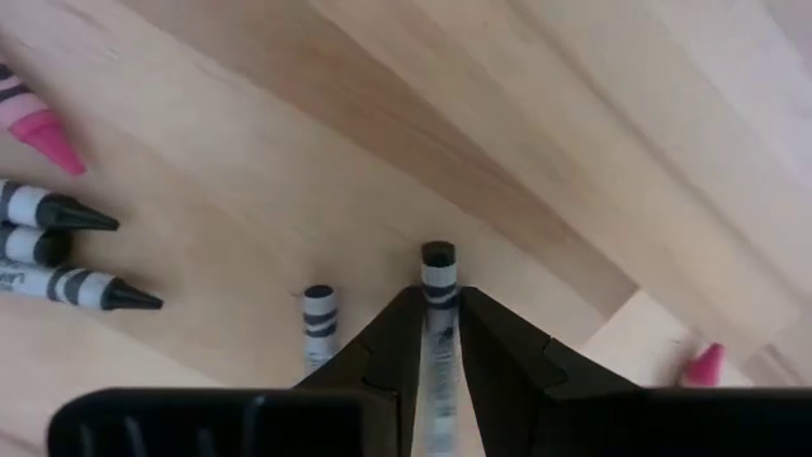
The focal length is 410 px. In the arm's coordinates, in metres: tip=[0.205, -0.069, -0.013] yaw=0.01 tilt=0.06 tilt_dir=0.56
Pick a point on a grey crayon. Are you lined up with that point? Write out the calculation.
Grey crayon: at (83, 287)
Spot straight below the gripper: (443, 301)
Gap right in the picture ≈ -0.083 m
Gap up in the picture ≈ 0.012 m
Picture right, in the arm's axes = (cos(yaw), sin(yaw)) = (cos(0.01), sin(0.01)) = (1.000, 0.010)
Picture up, in the arm's axes = (-sin(yaw), cos(yaw)) = (-0.010, 1.000)
Move = gap right × picture right + gap up × picture up = -0.083 × (1.000, 0.010) + 0.012 × (-0.010, 1.000) = (-0.083, 0.011) m
New position = tip + move = (0.205, -0.069) + (-0.083, 0.011) = (0.122, -0.058) m
Length of the move = √((-0.083)² + 0.011²) = 0.084 m
Lined up (within 0.02 m)? 0.084 ≥ 0.02, so no
